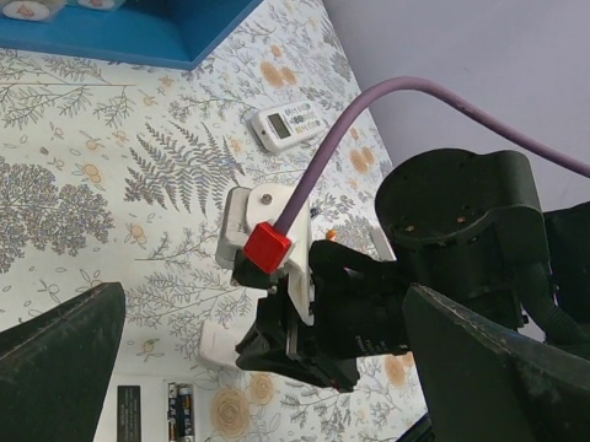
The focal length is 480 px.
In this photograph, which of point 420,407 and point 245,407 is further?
point 420,407

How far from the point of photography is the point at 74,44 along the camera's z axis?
396mm

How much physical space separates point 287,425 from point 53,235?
251 millimetres

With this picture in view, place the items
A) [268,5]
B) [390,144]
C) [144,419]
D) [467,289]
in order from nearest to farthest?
1. [467,289]
2. [144,419]
3. [268,5]
4. [390,144]

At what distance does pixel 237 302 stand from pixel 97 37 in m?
0.265

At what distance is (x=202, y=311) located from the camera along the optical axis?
1.305 feet

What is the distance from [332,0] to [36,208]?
0.761m

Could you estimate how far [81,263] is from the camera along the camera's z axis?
0.336 metres

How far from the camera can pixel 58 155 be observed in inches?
14.06

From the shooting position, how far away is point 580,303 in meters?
0.238

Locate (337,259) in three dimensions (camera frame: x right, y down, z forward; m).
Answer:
(0.026, 0.024, 0.300)

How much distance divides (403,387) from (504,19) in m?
0.561

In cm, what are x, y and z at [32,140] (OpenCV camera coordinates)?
(-19.4, -6.0, 34.6)

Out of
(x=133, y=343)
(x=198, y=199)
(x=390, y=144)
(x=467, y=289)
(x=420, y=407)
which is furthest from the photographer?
(x=390, y=144)

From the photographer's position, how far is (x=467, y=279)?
0.229 m

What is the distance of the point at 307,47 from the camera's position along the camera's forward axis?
29.62 inches

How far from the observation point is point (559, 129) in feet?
2.331

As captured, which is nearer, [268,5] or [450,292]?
[450,292]

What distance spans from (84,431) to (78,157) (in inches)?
11.79

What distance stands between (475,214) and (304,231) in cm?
8.5

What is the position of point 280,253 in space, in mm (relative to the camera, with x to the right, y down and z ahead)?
(-7, 15, 224)

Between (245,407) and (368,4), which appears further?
(368,4)

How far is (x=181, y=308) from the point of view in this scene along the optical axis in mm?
384
